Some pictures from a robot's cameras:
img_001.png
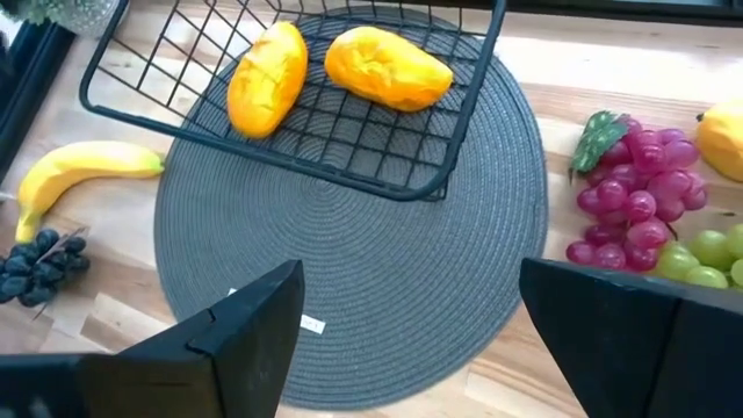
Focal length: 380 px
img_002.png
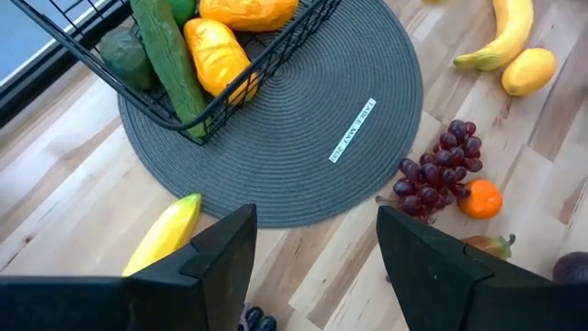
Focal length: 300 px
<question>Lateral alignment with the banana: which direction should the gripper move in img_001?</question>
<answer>left</answer>
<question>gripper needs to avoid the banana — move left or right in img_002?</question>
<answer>left</answer>
